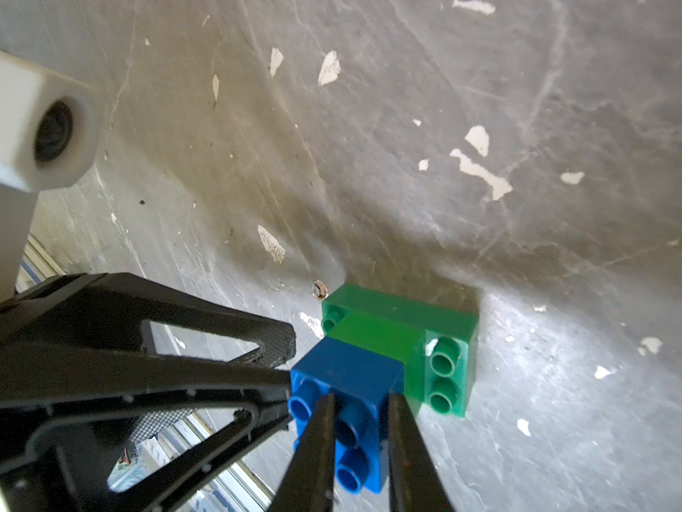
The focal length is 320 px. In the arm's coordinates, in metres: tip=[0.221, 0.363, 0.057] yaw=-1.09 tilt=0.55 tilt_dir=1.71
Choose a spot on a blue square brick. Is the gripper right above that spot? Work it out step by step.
Blue square brick: at (349, 371)
Going straight down, the gripper lands at: (357, 412)
Error right in the image ≈ -0.006 m
Error up in the image ≈ 0.009 m
Image right, in the arm's axes = (cos(yaw), sin(yaw)) = (cos(-1.09), sin(-1.09)) = (0.462, -0.887)
Image up, in the arm's axes = (-sin(yaw), cos(yaw)) = (0.887, 0.462)
Move = error right × image right + error up × image up = -0.006 × (0.462, -0.887) + 0.009 × (0.887, 0.462) = (0.005, 0.009) m
Target = tip + move = (0.221, 0.363) + (0.005, 0.009) = (0.226, 0.372) m
Length of the move = √(0.005² + 0.009²) = 0.010 m
Lined up (within 0.02 m)? 0.010 < 0.02, so yes
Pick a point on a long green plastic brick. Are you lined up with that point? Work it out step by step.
Long green plastic brick: at (445, 333)
Going straight down, the gripper lands at: (357, 412)
Error right in the image ≈ 0.015 m
Error up in the image ≈ 0.010 m
Image right, in the arm's axes = (cos(yaw), sin(yaw)) = (cos(-1.09), sin(-1.09)) = (0.462, -0.887)
Image up, in the arm's axes = (-sin(yaw), cos(yaw)) = (0.887, 0.462)
Move = error right × image right + error up × image up = 0.015 × (0.462, -0.887) + 0.010 × (0.887, 0.462) = (0.016, -0.009) m
Target = tip + move = (0.221, 0.363) + (0.016, -0.009) = (0.237, 0.354) m
Length of the move = √(0.016² + (-0.009)²) = 0.018 m
Lined up (within 0.02 m)? 0.018 < 0.02, so yes
